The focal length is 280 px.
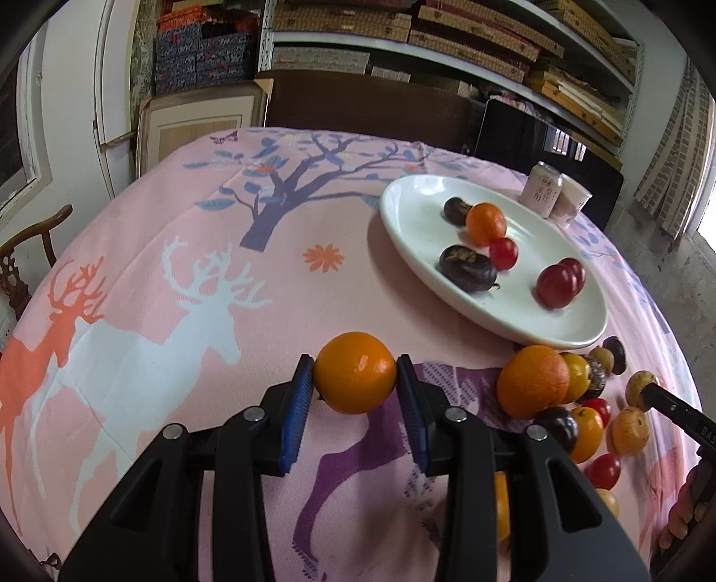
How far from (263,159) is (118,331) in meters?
0.319

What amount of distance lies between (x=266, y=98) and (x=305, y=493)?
1153 mm

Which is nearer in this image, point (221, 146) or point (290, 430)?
point (290, 430)

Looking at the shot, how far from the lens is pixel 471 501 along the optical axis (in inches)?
1.74

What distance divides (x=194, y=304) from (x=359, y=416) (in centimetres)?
12.5

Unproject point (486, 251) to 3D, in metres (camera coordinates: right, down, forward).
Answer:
(0.134, -0.044, 0.252)

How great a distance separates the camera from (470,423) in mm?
71

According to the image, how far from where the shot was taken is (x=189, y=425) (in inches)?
4.28

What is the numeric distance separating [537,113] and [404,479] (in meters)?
1.538

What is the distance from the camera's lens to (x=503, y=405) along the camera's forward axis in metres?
0.134

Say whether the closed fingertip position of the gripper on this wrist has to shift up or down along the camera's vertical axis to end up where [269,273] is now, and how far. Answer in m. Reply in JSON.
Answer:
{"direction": "up", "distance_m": 0.050}

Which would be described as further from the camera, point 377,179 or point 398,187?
point 377,179

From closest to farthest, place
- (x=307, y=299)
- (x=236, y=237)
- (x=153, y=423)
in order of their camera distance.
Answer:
(x=153, y=423), (x=307, y=299), (x=236, y=237)

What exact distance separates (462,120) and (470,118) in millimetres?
39

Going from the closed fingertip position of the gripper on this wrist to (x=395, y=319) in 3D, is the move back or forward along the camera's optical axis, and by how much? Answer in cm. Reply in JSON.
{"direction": "forward", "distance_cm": 5.2}

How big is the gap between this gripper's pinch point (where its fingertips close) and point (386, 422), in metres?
0.036

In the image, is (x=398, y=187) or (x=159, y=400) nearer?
(x=159, y=400)

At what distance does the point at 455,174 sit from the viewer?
0.419m

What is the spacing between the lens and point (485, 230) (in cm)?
23.2

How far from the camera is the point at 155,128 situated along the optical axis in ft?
2.625

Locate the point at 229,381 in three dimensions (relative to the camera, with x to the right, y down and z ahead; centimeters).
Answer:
(-6.7, 4.6, 13.3)

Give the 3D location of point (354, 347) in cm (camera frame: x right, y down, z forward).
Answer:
(0.0, 2.1, 10.8)

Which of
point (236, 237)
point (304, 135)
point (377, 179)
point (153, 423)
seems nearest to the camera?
point (153, 423)

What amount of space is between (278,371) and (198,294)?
0.265ft

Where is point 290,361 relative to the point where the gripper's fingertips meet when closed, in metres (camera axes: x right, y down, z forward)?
(-0.036, 0.003, 0.019)

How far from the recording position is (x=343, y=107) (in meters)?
0.891

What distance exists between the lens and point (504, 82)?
2.564 ft
